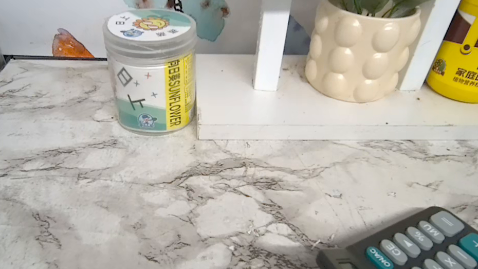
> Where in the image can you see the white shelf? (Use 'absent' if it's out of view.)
(420,116)
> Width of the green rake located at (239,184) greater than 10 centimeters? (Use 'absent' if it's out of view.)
absent
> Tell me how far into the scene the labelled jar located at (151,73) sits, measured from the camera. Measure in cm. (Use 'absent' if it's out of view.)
29.5
